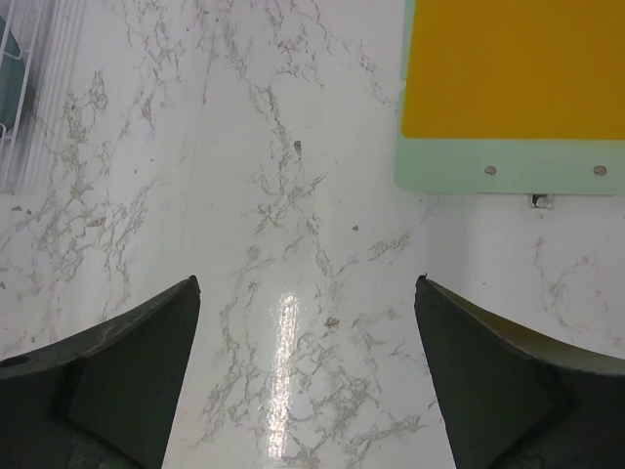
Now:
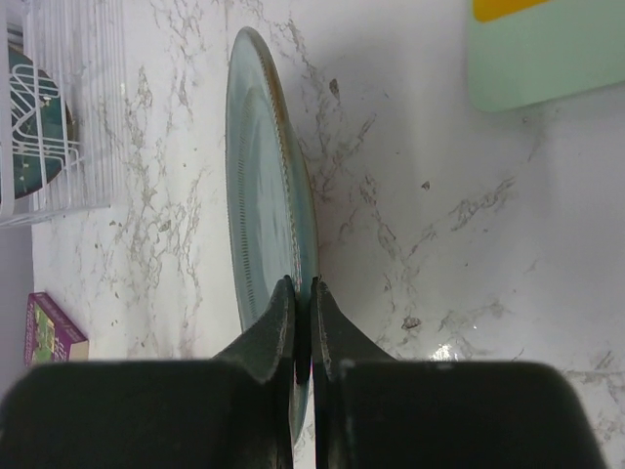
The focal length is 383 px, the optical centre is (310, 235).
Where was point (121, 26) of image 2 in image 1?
[80, 26]
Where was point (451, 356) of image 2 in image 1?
[357, 346]
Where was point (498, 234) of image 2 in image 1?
[398, 266]
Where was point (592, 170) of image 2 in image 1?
[452, 236]
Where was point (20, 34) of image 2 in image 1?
out of view
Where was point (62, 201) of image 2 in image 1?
out of view
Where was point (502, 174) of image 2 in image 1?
[404, 229]
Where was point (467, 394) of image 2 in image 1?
on the gripper
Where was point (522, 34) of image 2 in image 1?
[427, 152]
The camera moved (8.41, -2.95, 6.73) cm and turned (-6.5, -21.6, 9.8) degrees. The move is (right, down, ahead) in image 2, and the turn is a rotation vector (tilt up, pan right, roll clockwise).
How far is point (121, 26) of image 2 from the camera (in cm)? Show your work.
Same point in image 1: (80, 26)
Lens distortion: small
Corrected for the turn = (80, 26) rotated by (6.5, 21.6, -9.8) degrees = (208, 31)
Parallax in x = 208 − 121 = 87 px
Pixels from centre = 208 − 310 = -102 px
Depth = (focal length × move right − pixels from centre × move ahead) ÷ parallax = (383 × 8.41 − (-102) × 6.73) ÷ 87 = (3221.03 − (-686.46)) ÷ 87 = 3907.49 ÷ 87 = 44.9 cm
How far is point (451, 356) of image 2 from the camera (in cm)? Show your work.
Same point in image 1: (357, 346)
Lens distortion: small
Corrected for the turn = (357, 346) rotated by (6.5, 21.6, -9.8) degrees = (532, 288)
Parallax in x = 532 − 451 = 81 px
Pixels from centre = 532 − 310 = 222 px
Depth = (focal length × move right − pixels from centre × move ahead) ÷ parallax = (383 × 8.41 − 222 × 6.73) ÷ 81 = (3221.03 − 1494.06) ÷ 81 = 1726.97 ÷ 81 = 21.3 cm
